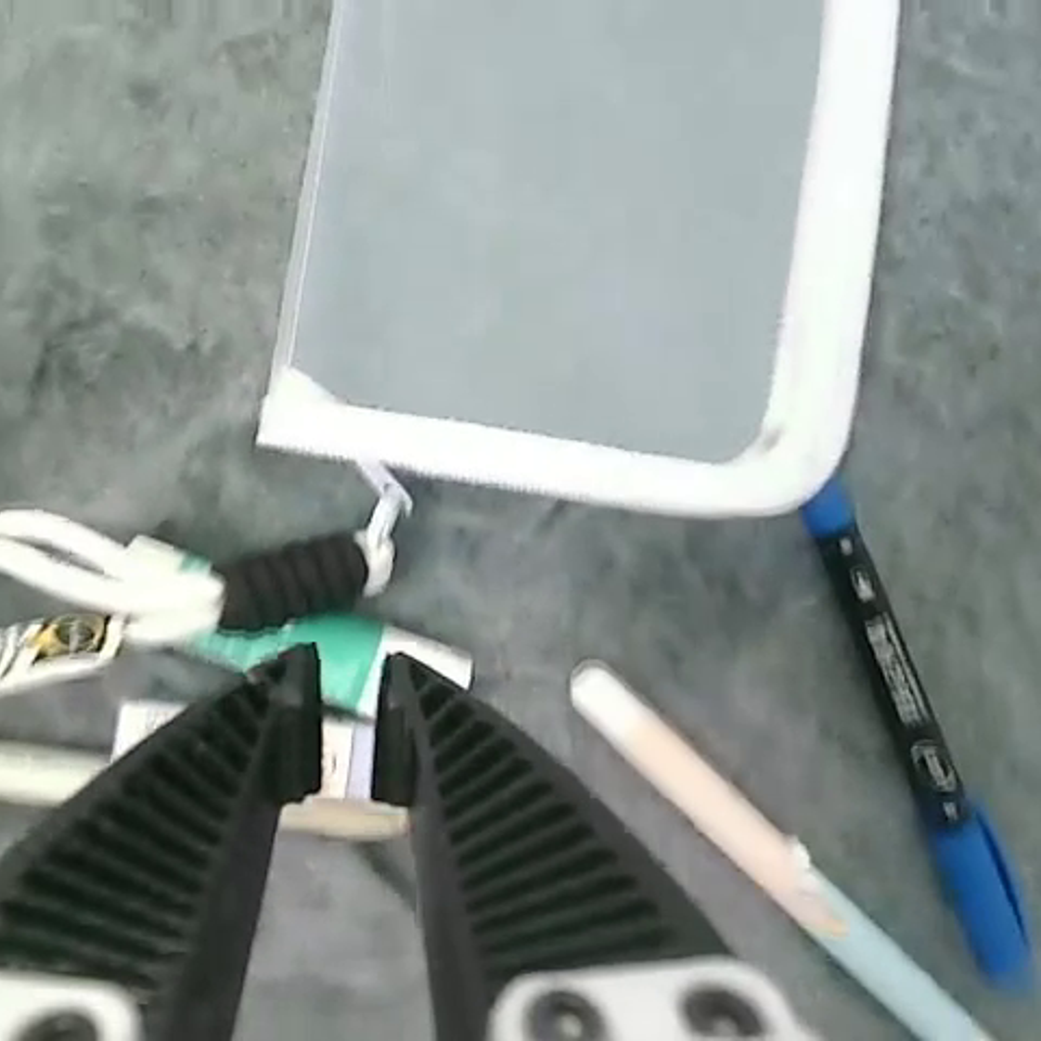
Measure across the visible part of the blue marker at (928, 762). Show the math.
Actual span ≈ 13.1 cm
Edges: (821, 492), (1020, 990)
Span in pixels = √((1020 - 821)² + (990 - 492)²) = 536 px
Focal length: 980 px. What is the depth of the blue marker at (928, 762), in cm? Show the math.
Depth = focal length × actual span / span in pixels = 980 × 13.1 / 536 = 24.0 cm
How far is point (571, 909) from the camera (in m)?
0.088
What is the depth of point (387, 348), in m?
0.229
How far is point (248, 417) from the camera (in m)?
0.228
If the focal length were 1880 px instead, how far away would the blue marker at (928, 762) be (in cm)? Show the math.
Depth = focal length × actual span / span in pixels = 1880 × 13.1 / 536 = 45.9 cm
